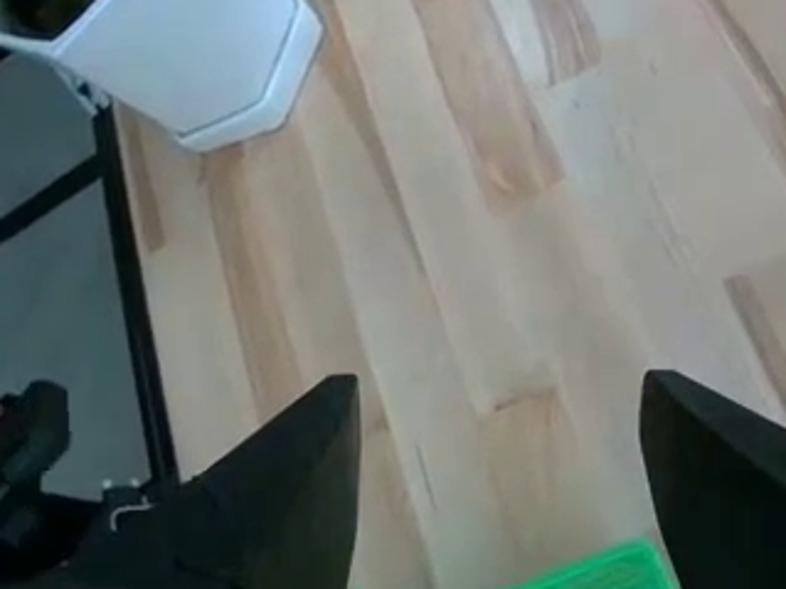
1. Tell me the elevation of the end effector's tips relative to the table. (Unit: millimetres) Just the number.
260
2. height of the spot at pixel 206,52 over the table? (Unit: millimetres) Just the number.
74
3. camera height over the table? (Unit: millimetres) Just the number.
363
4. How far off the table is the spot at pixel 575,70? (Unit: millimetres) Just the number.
0
